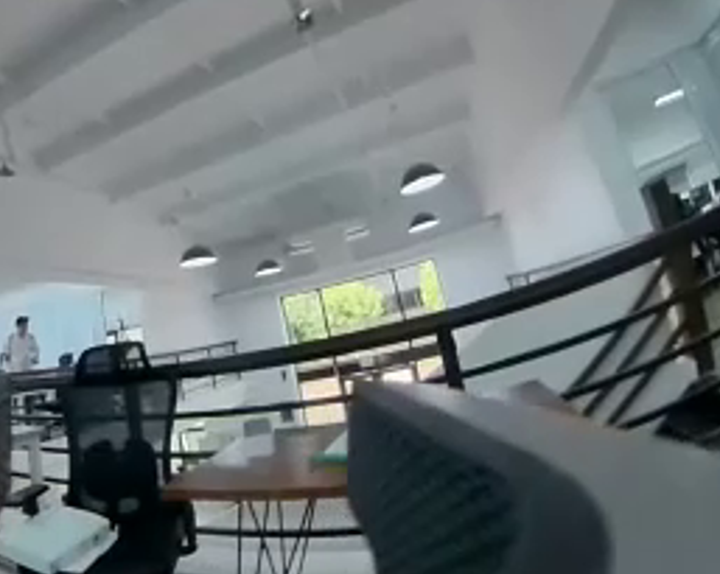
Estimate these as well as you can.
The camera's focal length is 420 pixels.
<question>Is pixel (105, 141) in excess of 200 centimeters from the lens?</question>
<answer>Yes</answer>
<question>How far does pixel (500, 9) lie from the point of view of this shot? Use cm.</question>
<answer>370.0 centimeters</answer>
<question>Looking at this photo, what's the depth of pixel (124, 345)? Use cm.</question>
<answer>165.4 centimeters</answer>
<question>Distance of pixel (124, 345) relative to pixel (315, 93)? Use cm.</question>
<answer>433.5 centimeters</answer>
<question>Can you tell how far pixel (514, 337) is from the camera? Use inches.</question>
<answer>124.6 inches</answer>
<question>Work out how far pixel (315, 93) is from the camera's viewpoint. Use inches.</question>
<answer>197.6 inches</answer>
